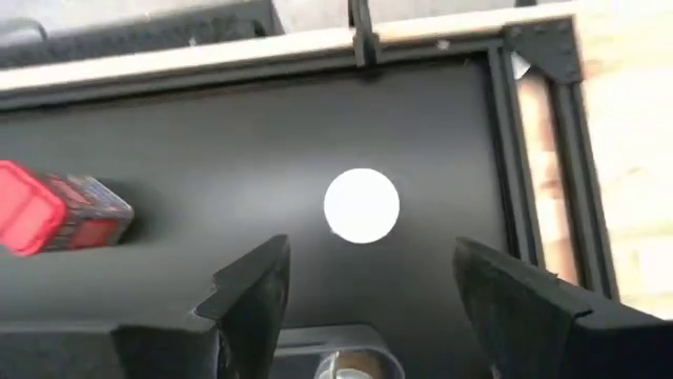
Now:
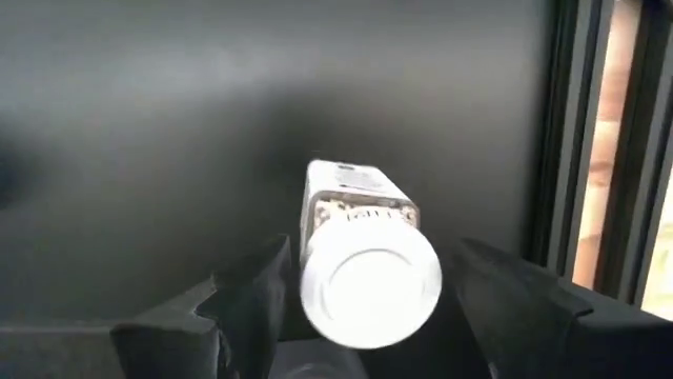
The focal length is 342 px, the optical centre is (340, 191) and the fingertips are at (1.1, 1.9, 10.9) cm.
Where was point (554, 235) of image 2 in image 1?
[522, 246]
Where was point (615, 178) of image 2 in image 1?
[566, 192]
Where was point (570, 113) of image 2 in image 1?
[508, 158]
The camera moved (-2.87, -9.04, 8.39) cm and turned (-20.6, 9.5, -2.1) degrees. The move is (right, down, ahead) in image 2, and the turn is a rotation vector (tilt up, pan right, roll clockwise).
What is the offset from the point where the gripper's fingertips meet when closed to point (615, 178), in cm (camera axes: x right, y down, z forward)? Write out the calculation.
In image 1: (566, 192)
Lens distortion: small
With the camera's turn undone = (566, 192) rotated by (20.6, -9.5, 2.1) degrees = (504, 77)
Shift in x = 504 − 615 = -111 px
Pixels from centre = 504 − 340 = 164 px
Depth = (focal length × move right − pixels from centre × move ahead) / shift = (342 × (-2.87) − 164 × 8.39) / (-111) = (-981.54 − 1375.96) / (-111) = -2357.5 / (-111) = 21.2 cm
Right of the camera ≈ 17.3 cm
Down from the camera ≈ -0.8 cm
Offset = (right, down, depth) − fingertips = (17.3, -0.8, 21.2) − (1.1, 1.9, 10.9) = (16.2, -2.7, 10.3) cm
Between the fingers? no
